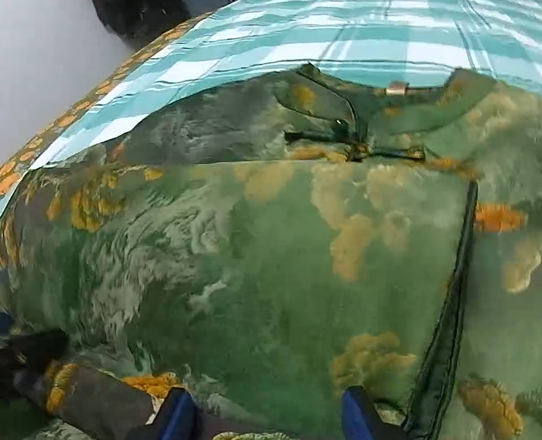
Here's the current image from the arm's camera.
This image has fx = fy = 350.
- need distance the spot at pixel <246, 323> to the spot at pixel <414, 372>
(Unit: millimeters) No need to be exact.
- approximately 61 millimetres
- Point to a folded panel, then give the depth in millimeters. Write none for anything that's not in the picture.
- <453, 307>, 100 millimetres
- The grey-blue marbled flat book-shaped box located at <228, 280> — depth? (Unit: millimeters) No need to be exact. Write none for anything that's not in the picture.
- none
